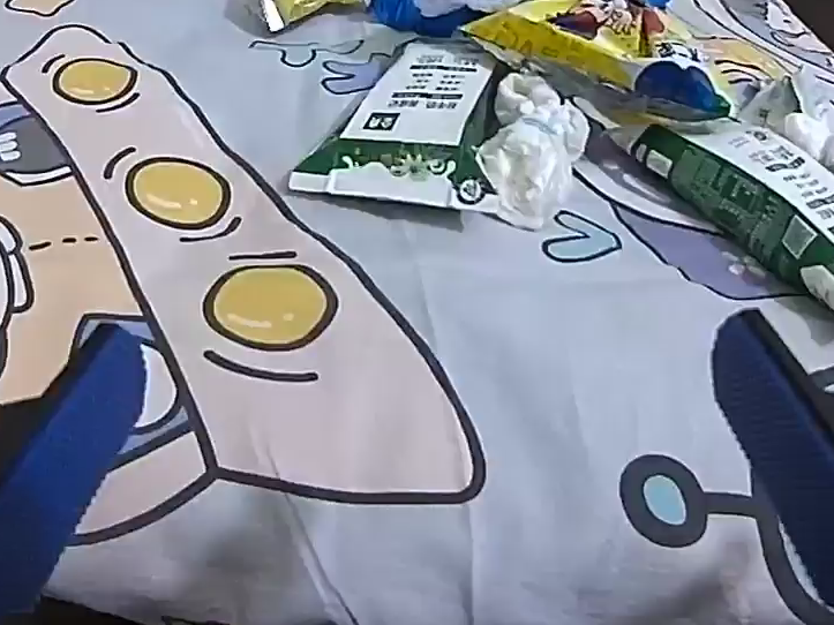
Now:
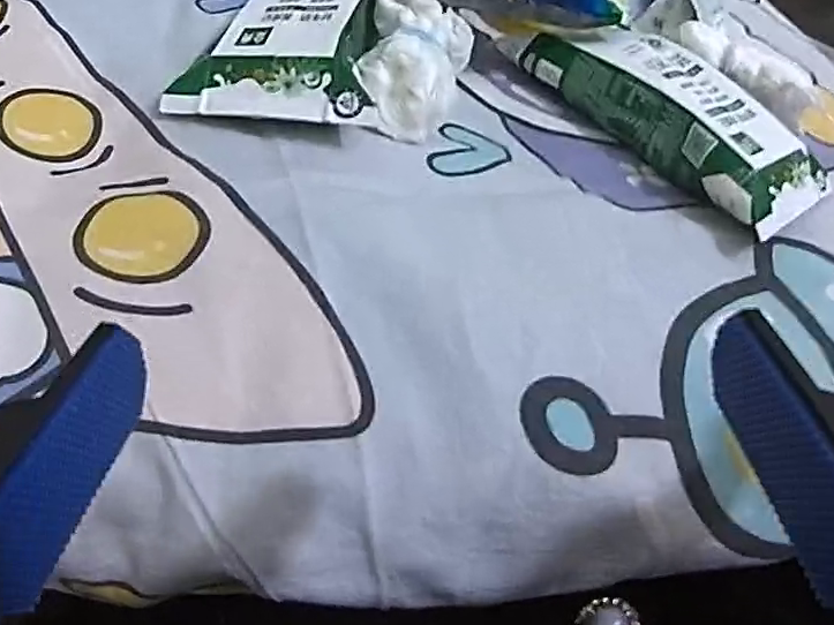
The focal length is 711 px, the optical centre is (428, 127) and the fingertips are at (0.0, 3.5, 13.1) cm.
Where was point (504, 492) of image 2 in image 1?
[601, 560]
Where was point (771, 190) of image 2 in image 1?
out of view
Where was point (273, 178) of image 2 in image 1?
[398, 259]
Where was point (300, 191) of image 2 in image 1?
[424, 274]
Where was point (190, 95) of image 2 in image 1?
[319, 174]
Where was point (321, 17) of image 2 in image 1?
[446, 106]
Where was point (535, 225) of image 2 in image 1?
[642, 311]
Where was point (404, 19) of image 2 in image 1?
[524, 109]
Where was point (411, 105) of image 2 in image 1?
[529, 194]
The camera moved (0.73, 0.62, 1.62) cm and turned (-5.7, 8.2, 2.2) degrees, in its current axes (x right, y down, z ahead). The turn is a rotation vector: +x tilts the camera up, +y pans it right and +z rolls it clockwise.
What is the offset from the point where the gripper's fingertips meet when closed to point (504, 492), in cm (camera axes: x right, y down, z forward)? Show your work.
Match in image 1: (601, 560)
Lens distortion: too large to triangulate
Estimated depth ~ 17.8 cm
Right of the camera ~ 2.1 cm
Down from the camera ~ 10.2 cm
Offset = (right, down, depth) - fingertips = (2.1, 10.2, 17.8) - (0.0, 3.5, 13.1) = (2.1, 6.7, 4.7) cm
Is that point where the fingertips would close? no
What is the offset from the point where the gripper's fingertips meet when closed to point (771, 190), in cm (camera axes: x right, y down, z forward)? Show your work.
Match in image 1: out of view, so can't triangulate
Estimated depth ~ 26.9 cm
Right of the camera ~ 14.2 cm
Down from the camera ~ 2.6 cm
Offset = (right, down, depth) - fingertips = (14.2, 2.6, 26.9) - (0.0, 3.5, 13.1) = (14.2, -0.9, 13.8) cm
Is that point where the fingertips would close? no
